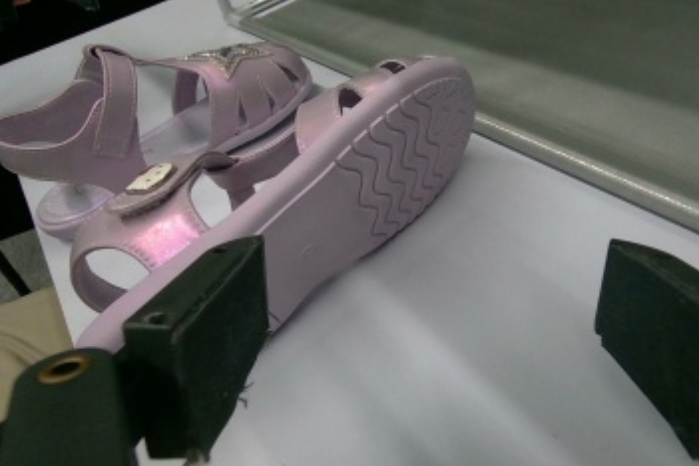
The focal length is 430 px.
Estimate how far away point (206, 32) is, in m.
0.413
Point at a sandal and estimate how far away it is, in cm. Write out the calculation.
Pixel: (68, 156)
Opposite edges: (19, 175), (258, 44)
Size in the image = √((258 − 19)² + (175 − 44)²) = 273 px
Real size ≈ 14.5 cm
Distance = focal length × real size ÷ size in the image = 430 × 14.5 ÷ 273 = 22.8 cm
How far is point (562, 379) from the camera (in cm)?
13.9
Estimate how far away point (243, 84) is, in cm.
24.9
